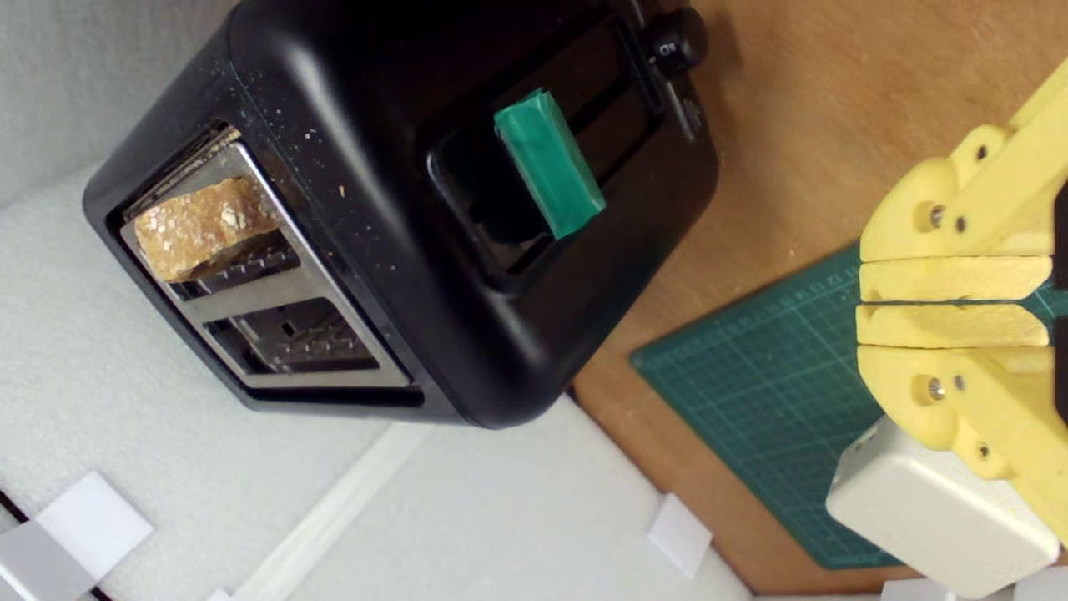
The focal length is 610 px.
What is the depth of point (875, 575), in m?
0.627
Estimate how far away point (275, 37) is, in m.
0.253
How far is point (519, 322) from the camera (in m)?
0.302
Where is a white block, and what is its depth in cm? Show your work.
Location: (680, 535)
Edges: (658, 512), (702, 558)
Size in the image = √((702 - 658)² + (558 - 512)²) = 64 px
Real size ≈ 7.4 cm
Depth = focal length · real size / size in the image = 610 · 7.4 / 64 = 70.5 cm
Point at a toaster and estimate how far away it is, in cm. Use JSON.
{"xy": [413, 310], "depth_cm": 29.8}
